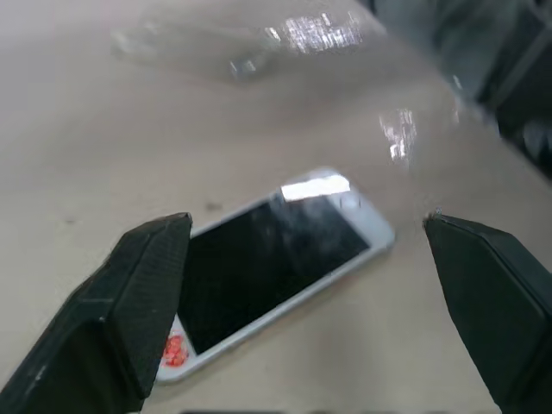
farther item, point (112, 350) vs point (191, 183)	Point (191, 183)
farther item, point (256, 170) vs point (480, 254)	Point (256, 170)
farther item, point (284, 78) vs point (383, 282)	Point (284, 78)
